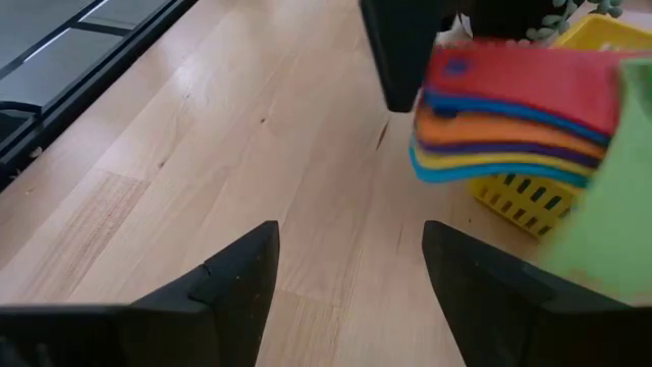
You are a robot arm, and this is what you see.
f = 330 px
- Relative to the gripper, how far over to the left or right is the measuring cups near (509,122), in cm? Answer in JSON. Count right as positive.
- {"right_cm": 6.0}
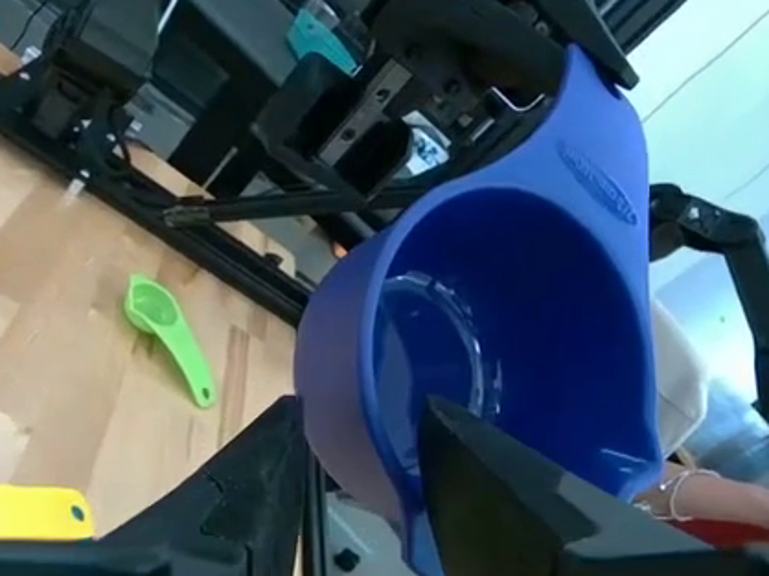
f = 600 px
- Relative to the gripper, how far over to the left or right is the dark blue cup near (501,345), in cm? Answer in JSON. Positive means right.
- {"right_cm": 4.2}
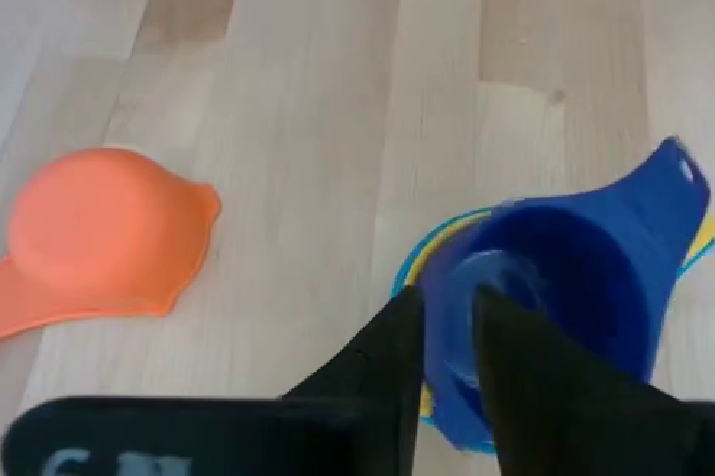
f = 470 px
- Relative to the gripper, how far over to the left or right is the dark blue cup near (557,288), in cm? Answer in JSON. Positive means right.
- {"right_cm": 5.0}
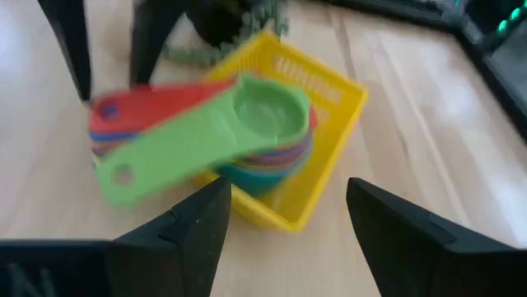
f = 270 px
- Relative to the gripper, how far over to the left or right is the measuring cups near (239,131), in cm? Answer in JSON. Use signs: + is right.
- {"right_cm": -2.4}
